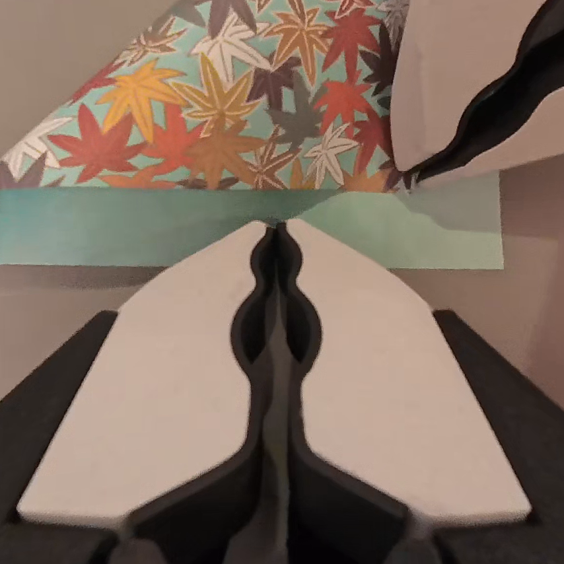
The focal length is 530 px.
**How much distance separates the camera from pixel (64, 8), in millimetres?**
150 millimetres

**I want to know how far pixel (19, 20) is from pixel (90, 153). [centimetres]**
7.4 centimetres

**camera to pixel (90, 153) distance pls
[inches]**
4.2 inches

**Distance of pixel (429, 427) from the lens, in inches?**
2.9 inches

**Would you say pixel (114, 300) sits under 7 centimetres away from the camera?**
No

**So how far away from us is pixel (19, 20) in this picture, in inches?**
5.9 inches

